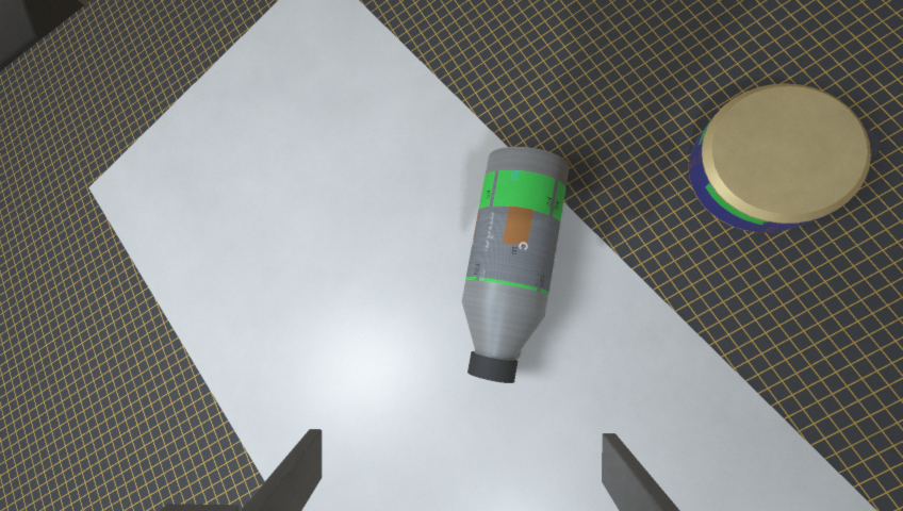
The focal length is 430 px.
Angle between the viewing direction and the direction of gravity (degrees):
16
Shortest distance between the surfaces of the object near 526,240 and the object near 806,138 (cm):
7.7
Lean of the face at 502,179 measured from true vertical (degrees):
65
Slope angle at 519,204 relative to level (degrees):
4
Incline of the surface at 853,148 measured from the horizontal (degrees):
0
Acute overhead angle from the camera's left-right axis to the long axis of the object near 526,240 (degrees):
79
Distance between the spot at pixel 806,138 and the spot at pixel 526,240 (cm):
16.8
